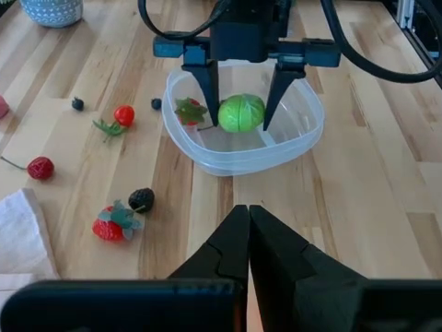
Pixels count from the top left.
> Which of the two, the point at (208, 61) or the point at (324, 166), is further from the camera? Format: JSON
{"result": "point at (324, 166)"}
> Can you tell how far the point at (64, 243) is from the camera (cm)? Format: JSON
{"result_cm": 28.1}
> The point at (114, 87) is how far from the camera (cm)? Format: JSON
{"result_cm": 42.5}
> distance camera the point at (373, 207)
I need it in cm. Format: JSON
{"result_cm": 31.4}
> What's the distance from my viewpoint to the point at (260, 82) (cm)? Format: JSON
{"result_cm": 43.6}
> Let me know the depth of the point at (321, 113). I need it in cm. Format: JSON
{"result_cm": 31.6}
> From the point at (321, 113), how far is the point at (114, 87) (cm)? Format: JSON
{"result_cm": 28.6}
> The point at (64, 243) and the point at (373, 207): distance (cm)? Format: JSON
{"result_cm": 31.3}
